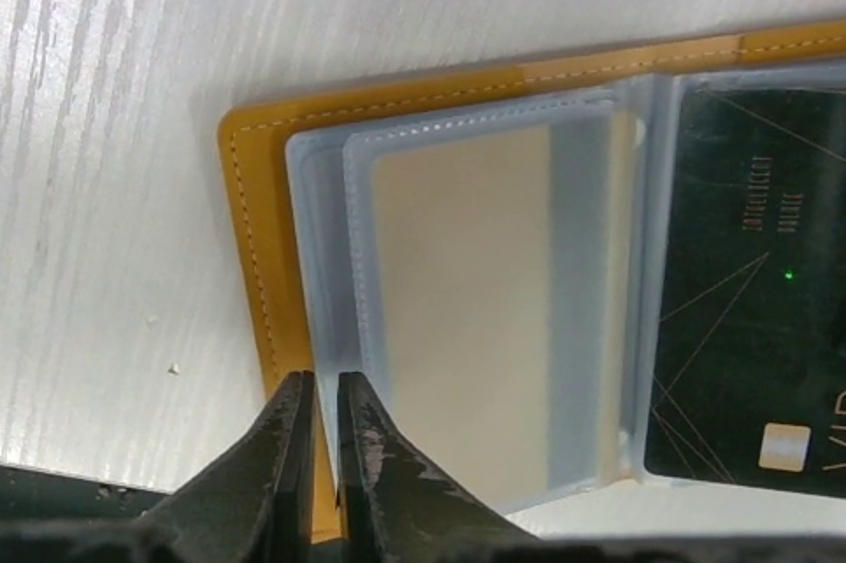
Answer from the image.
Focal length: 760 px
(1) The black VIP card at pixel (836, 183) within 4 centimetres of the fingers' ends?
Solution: No.
